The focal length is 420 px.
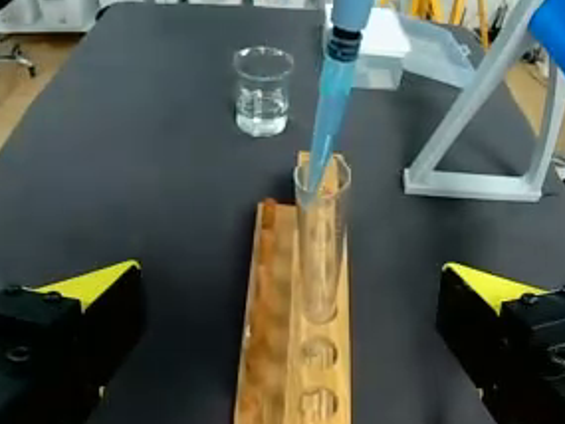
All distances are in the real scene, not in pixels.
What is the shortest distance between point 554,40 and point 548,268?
0.767 ft

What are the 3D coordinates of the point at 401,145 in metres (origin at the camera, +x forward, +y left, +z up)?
(0.469, -0.138, 0.075)

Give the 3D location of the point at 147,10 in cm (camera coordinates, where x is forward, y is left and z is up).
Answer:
(66.1, 24.8, 35.1)

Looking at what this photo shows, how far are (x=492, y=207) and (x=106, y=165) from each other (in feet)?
1.377

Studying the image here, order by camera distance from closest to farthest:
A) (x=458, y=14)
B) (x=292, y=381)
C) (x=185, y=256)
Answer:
(x=292, y=381), (x=185, y=256), (x=458, y=14)

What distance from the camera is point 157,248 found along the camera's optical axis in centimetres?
36.8

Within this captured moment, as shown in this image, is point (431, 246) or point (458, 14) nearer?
point (431, 246)

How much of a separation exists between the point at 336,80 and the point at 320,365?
173 mm

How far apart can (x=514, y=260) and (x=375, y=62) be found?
301mm

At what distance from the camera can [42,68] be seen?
1796 mm

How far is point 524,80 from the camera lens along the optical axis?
6.611 feet

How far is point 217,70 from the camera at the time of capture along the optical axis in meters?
0.550

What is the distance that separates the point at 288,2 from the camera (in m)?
1.809

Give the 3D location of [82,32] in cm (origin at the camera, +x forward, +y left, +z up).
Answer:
(203.3, 116.2, 96.7)

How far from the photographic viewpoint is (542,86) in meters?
1.979

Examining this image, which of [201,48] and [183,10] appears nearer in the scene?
[201,48]

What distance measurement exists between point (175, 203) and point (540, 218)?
387mm

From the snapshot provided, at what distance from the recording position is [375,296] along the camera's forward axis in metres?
0.349

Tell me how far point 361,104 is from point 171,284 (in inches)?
12.91

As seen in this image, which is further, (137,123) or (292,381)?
(137,123)

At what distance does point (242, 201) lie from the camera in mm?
409

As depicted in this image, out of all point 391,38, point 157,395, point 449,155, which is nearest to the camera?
point 157,395

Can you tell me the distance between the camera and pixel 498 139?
48.4 cm
